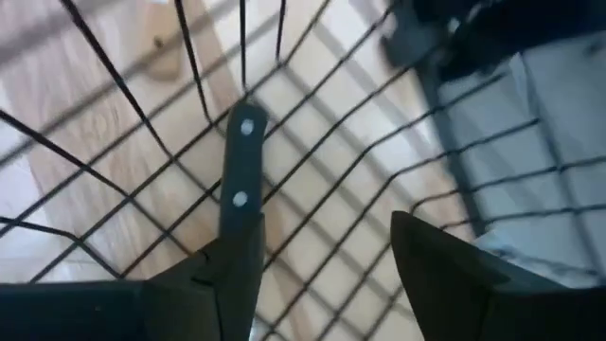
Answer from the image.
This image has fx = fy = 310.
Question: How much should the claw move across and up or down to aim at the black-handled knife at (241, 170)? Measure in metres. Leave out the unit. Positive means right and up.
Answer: [-0.042, 0.004]

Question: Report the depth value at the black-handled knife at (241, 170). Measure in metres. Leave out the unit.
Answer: 0.153

